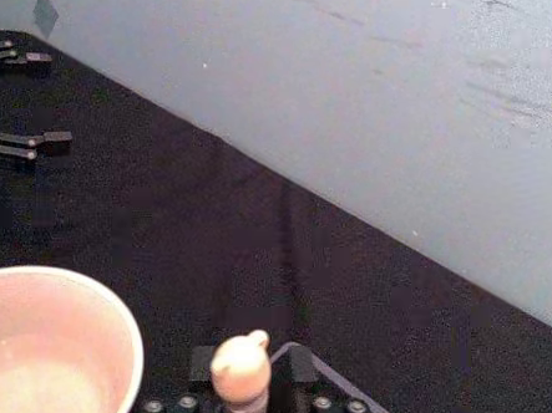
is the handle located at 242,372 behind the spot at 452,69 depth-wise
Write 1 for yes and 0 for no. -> 0
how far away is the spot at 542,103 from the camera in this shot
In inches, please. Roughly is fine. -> The range from the camera to the spot at 542,103 is 15 in.
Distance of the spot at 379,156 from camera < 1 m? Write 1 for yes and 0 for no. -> 1
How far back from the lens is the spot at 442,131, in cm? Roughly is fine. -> The range from the camera to the spot at 442,131 is 42 cm.
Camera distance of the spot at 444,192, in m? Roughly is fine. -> From the viewpoint of this photo, the spot at 444,192 is 0.44 m away.
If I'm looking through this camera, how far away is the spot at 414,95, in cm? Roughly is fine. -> The z-distance from the camera to the spot at 414,95 is 43 cm.
